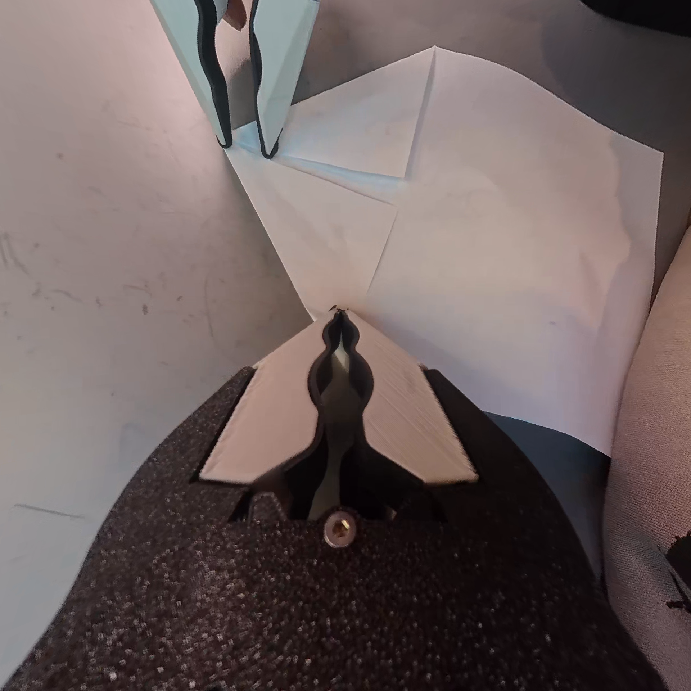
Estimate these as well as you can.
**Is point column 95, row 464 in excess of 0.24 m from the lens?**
No

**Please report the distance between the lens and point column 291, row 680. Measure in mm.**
37 mm

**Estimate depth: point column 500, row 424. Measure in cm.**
16 cm

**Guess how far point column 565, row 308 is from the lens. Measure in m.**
0.17 m

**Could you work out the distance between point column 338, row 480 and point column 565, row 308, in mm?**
164 mm

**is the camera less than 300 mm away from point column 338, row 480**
Yes

